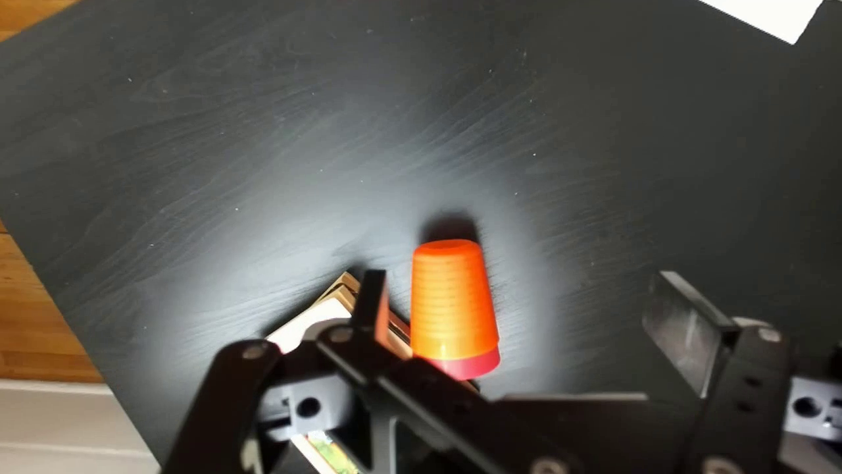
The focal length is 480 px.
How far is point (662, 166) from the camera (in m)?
0.409
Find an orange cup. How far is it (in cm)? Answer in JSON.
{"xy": [454, 299], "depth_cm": 37.9}
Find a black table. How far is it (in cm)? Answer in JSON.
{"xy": [198, 145], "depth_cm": 41.9}
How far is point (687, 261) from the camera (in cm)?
43.0
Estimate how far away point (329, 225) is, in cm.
43.5
